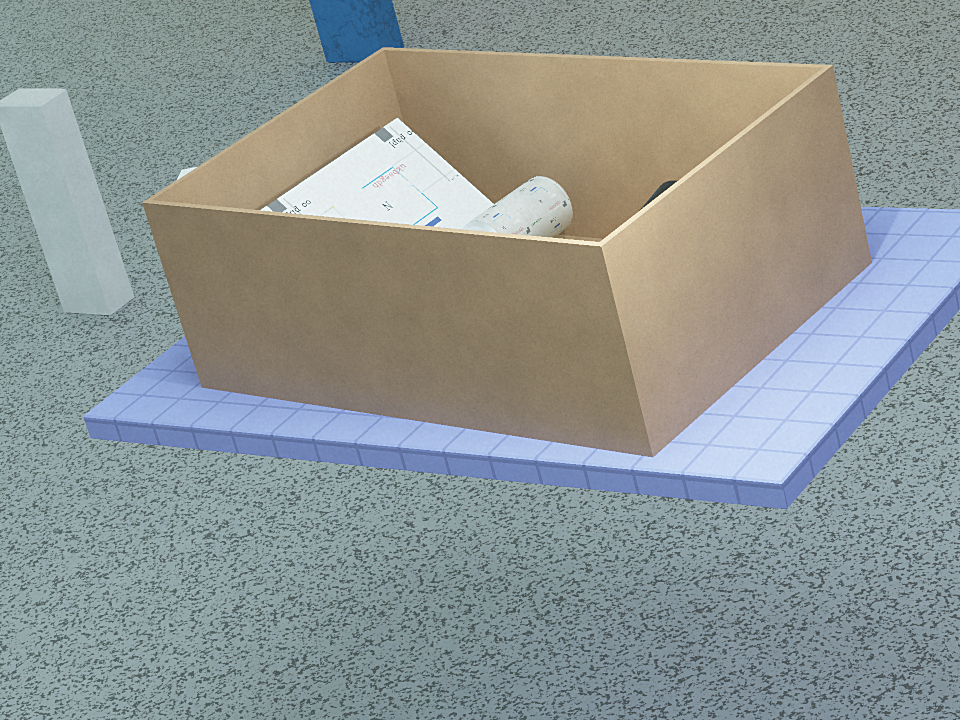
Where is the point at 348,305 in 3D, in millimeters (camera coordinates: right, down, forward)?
(-130, -54, 2713)

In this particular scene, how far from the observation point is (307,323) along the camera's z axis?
2.767 metres

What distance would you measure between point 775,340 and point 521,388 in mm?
263

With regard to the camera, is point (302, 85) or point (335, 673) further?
point (302, 85)

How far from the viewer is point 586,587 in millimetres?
3594

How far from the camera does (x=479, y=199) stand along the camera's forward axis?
2.986 metres

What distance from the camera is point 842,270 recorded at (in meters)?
2.764

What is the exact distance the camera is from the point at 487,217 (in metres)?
2.888

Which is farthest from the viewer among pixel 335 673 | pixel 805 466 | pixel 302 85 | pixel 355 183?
pixel 302 85

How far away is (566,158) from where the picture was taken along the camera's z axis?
117.78 inches

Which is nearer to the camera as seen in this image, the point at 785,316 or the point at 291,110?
the point at 785,316

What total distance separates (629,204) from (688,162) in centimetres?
10.8

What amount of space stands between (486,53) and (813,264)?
484 millimetres

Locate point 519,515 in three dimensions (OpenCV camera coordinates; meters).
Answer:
(0.055, 0.216, 3.810)

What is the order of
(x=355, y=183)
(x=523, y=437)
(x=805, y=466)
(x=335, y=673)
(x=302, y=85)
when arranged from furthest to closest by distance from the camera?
(x=302, y=85) > (x=335, y=673) > (x=355, y=183) > (x=523, y=437) > (x=805, y=466)

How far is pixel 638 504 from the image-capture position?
375.7 centimetres

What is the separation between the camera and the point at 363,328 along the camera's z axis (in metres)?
2.716

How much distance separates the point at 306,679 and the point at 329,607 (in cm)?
17.3

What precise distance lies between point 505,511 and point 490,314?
126.6cm

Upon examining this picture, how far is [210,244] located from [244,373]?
0.153 meters

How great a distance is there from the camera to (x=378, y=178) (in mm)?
2953

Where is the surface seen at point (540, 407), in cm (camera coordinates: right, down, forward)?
(5.8, 4.5, 261.1)
